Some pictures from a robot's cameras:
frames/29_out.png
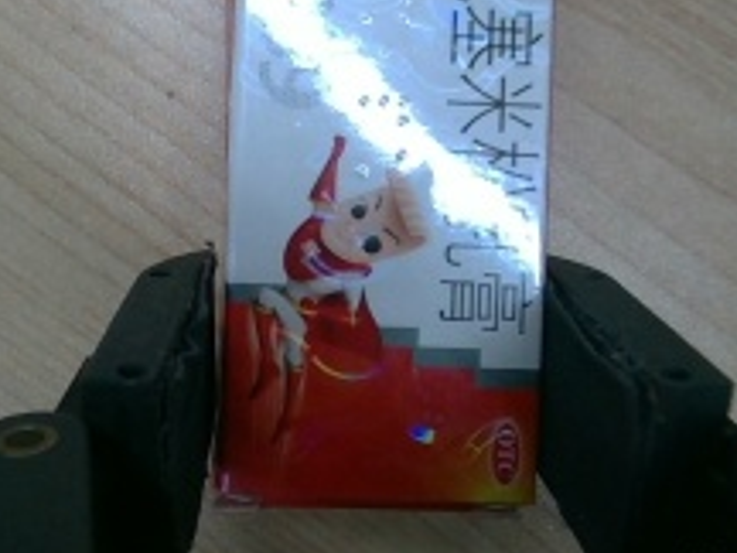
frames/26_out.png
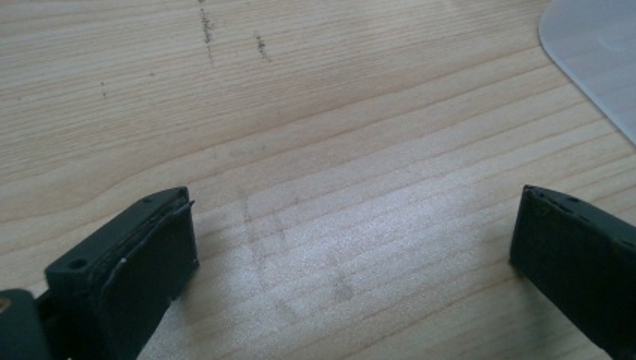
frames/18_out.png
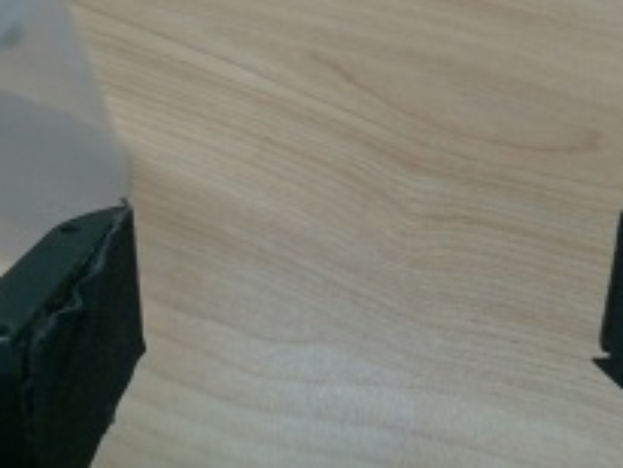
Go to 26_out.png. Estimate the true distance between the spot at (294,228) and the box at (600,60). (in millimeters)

Approx. 141 mm.

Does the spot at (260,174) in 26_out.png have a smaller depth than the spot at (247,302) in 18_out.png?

Yes.

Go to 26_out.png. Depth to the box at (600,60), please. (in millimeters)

Approx. 132 mm.

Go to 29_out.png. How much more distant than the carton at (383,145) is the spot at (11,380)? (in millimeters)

Approx. 24 mm.

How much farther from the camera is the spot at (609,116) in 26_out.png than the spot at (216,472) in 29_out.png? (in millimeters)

31 mm.

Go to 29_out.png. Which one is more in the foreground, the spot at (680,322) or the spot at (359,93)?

The spot at (359,93).

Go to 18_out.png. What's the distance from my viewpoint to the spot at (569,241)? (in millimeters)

Approx. 197 mm.

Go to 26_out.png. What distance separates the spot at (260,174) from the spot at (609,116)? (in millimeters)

Approx. 130 mm.

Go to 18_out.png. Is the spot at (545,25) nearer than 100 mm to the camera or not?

No.

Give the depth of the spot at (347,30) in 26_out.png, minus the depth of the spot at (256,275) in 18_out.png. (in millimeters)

-51 mm.

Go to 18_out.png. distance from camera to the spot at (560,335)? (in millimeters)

Approx. 184 mm.

